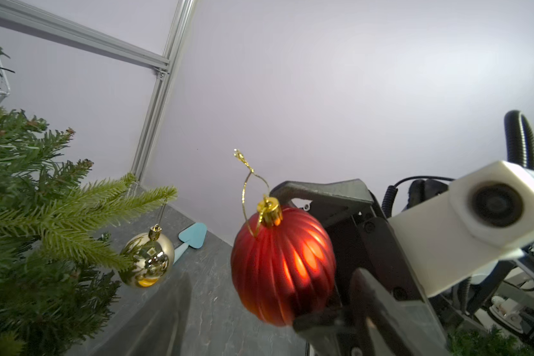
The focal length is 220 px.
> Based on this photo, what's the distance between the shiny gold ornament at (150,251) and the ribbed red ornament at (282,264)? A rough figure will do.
around 21 cm
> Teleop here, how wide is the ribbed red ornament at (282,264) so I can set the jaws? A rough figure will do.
around 5 cm
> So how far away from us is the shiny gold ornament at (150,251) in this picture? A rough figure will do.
around 24 cm
